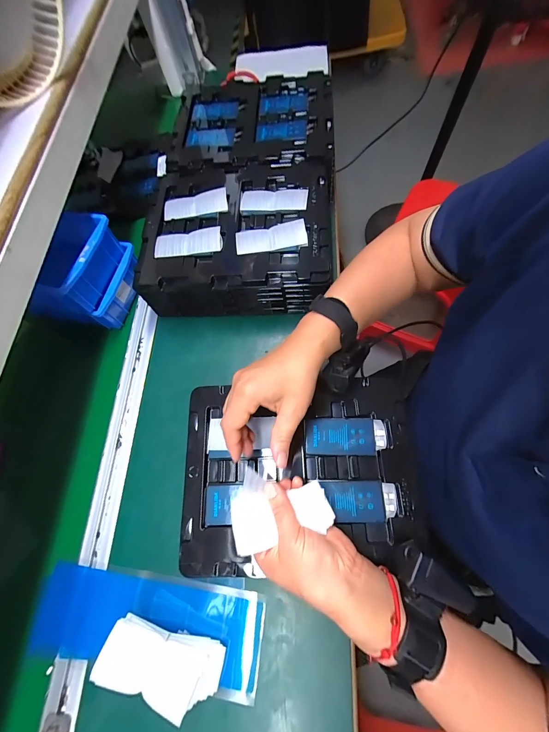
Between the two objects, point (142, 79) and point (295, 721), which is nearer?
point (295, 721)

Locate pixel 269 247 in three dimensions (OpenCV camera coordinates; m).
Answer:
(-0.007, -0.166, 0.425)

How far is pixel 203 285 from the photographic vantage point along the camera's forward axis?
0.42m

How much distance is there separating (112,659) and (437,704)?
0.29 metres

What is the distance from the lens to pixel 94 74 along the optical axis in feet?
1.36

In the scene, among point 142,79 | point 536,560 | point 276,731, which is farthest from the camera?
point 142,79

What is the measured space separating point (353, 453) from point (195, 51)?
2.882 feet

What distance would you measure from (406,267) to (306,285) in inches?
4.90

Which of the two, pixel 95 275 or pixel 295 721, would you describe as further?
pixel 95 275

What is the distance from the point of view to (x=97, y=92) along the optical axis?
1.381ft

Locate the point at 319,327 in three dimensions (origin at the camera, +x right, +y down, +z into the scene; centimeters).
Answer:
(4.6, -4.0, 30.9)

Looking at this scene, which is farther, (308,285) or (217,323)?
(217,323)

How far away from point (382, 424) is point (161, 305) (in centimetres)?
36.1

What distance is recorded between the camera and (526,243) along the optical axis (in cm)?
21.0

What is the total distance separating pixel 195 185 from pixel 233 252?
0.15m

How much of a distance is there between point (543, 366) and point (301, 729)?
41.3cm

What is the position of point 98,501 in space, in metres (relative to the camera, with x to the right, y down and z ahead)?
(-0.242, 0.186, 0.417)

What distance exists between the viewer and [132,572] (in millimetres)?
372

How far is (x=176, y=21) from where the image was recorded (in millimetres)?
601

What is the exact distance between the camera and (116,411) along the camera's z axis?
45.6 cm

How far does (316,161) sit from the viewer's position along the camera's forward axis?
1.580ft

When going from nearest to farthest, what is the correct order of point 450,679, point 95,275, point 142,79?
point 450,679
point 95,275
point 142,79

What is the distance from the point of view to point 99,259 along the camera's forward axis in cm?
43.8
